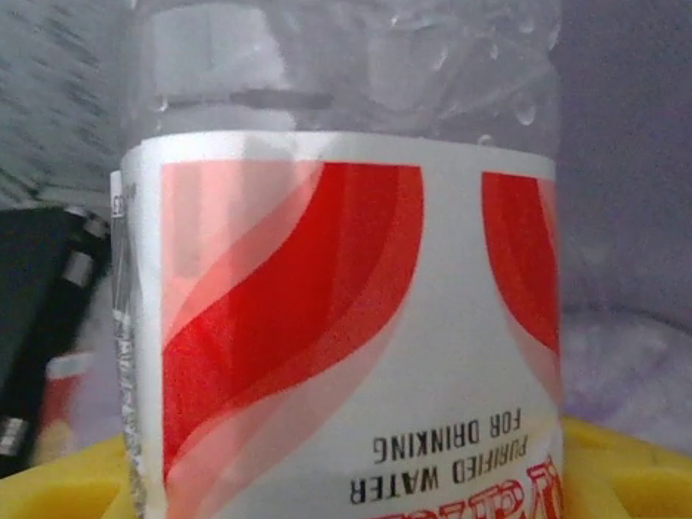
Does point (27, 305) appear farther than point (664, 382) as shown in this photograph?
Yes

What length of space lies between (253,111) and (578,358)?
1.273ft

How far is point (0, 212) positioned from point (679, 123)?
0.68m

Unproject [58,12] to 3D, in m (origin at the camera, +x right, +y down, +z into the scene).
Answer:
(-0.203, -0.174, 0.398)

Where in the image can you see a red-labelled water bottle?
[326,363]

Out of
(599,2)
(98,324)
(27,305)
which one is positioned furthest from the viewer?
(98,324)

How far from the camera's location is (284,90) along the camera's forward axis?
61 millimetres

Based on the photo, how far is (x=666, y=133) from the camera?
0.718 ft

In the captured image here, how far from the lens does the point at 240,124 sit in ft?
0.20

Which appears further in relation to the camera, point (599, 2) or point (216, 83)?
point (599, 2)

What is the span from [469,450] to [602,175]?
0.749 ft

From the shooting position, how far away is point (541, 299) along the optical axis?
65 mm

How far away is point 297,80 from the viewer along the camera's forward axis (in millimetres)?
62

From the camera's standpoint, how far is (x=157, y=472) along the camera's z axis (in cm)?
5.7

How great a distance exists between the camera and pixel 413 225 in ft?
0.18

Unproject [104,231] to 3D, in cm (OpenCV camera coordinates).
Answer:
(-26.4, -3.1, 63.1)

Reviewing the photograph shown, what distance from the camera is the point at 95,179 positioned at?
2.293 ft

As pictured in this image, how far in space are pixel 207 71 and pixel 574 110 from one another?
19.9 cm
